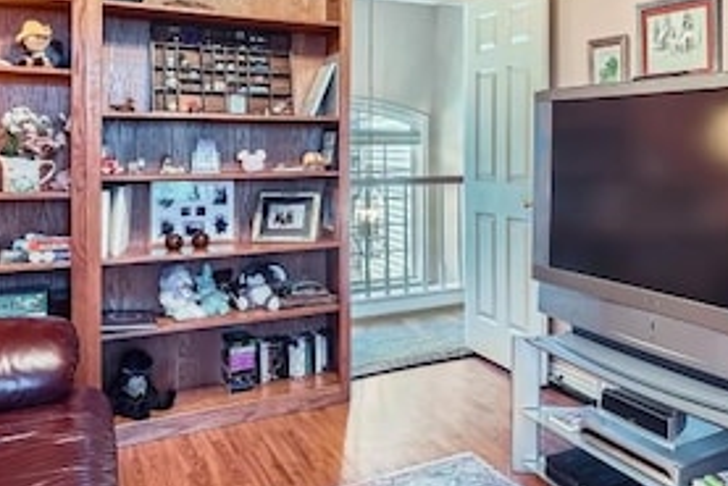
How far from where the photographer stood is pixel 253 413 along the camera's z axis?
3331 mm

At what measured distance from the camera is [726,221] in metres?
1.72

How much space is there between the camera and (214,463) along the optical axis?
2.91 m

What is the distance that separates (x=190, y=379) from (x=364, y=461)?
3.67ft

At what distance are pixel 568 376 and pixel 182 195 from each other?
189cm

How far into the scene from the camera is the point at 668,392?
1.85 meters

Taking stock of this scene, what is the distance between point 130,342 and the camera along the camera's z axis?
3488mm

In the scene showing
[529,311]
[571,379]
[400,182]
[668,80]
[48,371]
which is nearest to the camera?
[668,80]

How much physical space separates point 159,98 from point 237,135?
1.27ft

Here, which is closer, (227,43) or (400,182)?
(227,43)

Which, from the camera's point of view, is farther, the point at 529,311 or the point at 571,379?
the point at 529,311

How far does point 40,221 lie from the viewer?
3258mm

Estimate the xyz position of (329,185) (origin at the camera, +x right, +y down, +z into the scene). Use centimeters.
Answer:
(-14, -30, 356)

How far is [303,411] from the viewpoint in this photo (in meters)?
3.36

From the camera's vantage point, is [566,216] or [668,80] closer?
[668,80]

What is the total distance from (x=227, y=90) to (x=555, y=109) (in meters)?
1.67

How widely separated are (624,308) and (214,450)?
5.67 ft

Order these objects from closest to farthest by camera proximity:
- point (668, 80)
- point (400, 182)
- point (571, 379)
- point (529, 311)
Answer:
point (668, 80) → point (571, 379) → point (529, 311) → point (400, 182)

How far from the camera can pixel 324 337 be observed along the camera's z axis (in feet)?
11.9

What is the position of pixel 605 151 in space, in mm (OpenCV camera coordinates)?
(778, -292, 2141)

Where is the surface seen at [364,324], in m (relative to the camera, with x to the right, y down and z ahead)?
(0.05, 0.52, 4.99)

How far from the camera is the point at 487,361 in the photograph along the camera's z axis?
3.95 m

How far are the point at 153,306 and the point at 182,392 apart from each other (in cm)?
40
